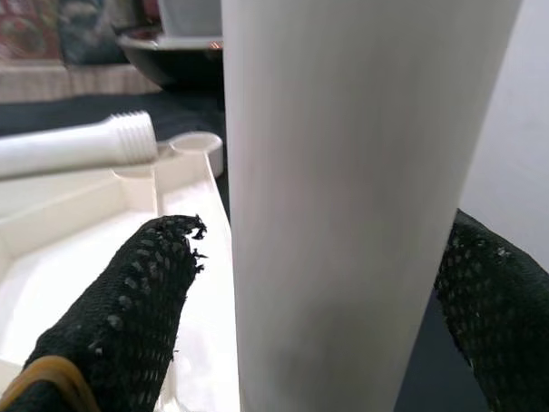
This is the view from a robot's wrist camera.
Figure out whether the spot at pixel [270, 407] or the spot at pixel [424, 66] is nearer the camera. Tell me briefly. Going with the spot at pixel [424, 66].
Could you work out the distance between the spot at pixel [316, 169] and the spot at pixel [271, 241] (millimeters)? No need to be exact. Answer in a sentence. That's roughly 17mm.
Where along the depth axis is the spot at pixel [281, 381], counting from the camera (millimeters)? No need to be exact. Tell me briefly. Roughly 78mm.
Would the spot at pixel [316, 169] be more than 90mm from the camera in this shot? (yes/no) No
